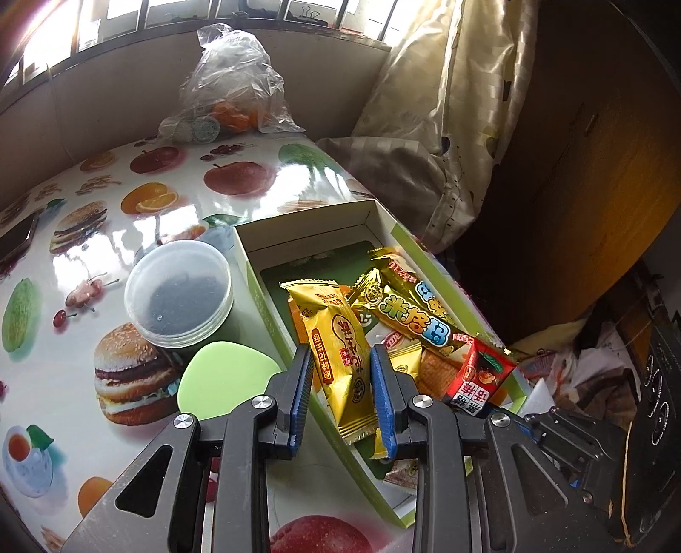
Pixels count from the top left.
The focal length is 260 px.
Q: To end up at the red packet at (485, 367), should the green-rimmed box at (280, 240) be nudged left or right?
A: right
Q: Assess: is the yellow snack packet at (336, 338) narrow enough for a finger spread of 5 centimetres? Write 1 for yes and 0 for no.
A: 1
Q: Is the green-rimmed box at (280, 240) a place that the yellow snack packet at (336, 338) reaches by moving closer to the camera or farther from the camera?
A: farther
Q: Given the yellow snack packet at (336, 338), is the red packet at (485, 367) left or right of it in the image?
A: right
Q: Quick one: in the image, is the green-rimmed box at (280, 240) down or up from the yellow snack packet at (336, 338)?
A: up
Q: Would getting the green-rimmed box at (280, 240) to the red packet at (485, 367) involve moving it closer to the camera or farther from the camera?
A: closer
